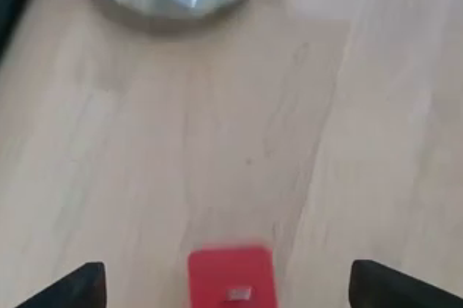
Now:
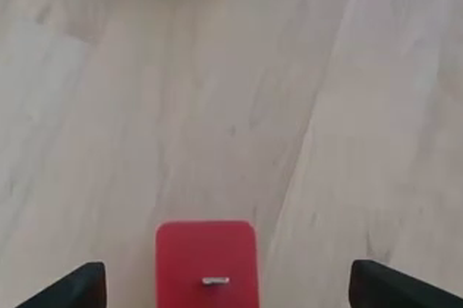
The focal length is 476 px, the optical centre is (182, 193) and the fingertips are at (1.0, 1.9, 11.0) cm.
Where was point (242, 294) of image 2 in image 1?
[263, 306]
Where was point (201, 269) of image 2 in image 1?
[226, 287]
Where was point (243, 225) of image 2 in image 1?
[260, 249]
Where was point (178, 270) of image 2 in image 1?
[207, 288]
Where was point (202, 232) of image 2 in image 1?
[226, 255]
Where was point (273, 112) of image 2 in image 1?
[284, 142]
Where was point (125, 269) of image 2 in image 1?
[163, 288]
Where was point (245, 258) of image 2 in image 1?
[264, 276]
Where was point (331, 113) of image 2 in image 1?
[337, 140]
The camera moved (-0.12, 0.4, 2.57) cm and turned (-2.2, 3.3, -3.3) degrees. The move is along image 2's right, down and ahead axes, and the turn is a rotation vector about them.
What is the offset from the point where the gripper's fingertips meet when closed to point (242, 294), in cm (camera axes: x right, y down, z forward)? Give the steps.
In image 1: (263, 306)
Lens distortion: small
Without the rotation = (263, 306) rotated by (2.2, -3.3, 3.3) degrees = (228, 290)
Shift in x = 228 - 242 = -14 px
Pixels from centre = 228 - 182 = 46 px
Depth = (focal length × move right - pixels from centre × move ahead) / shift = (476 × (-0.12) - 46 × 2.57) / (-14) = (-57.12 - 118.22) / (-14) = -175.34 / (-14) = 12.5 cm
Right of the camera = (x - centre x) × depth / focal length = (242 - 182) × 12.5 / 476 = 1.6 cm
Down from the camera = (y - centre y) × depth / focal length = (294 - 193) × 12.5 / 476 = 2.7 cm
From the fingertips = (right, down, depth) - fingertips = (1.6, 2.7, 12.5) - (1.0, 1.9, 11.0) = (0.6, 0.8, 1.5) cm
Between the fingers? maybe
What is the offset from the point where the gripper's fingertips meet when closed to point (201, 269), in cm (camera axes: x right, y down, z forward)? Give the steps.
In image 1: (226, 287)
Lens distortion: small
Without the rotation = (226, 287) rotated by (2.2, -3.3, 3.3) degrees = (193, 269)
Shift in x = 193 - 201 = -8 px, too small to triangulate
Depth by eye ≈ 12.4 cm
Right of the camera = (x - centre x) × depth / focal length = (201 - 182) × 12.4 / 476 = 0.5 cm
Down from the camera = (y - centre y) × depth / focal length = (269 - 193) × 12.4 / 476 = 2.0 cm
From the fingertips = (right, down, depth) - fingertips = (0.5, 2.0, 12.4) - (1.0, 1.9, 11.0) = (-0.5, 0.1, 1.4) cm
Between the fingers? maybe
